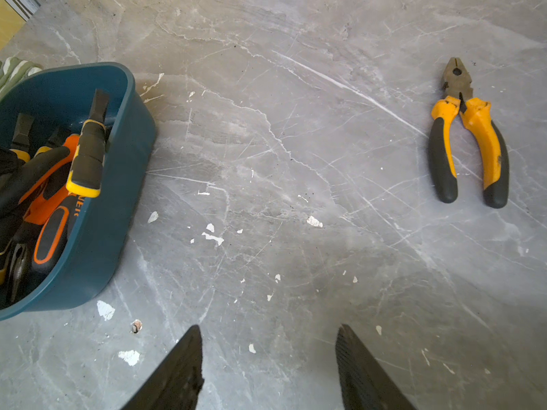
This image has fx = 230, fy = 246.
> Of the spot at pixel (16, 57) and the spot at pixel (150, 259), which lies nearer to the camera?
Pretty sure it's the spot at pixel (150, 259).
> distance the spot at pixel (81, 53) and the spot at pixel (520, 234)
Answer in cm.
Somewhere around 62cm.
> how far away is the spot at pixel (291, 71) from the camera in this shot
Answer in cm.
Roughly 31cm.
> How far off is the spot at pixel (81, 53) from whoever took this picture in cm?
I'd say 38cm.
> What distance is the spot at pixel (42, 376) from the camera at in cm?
19cm, roughly.
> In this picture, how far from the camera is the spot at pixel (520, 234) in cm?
Approximately 20cm.
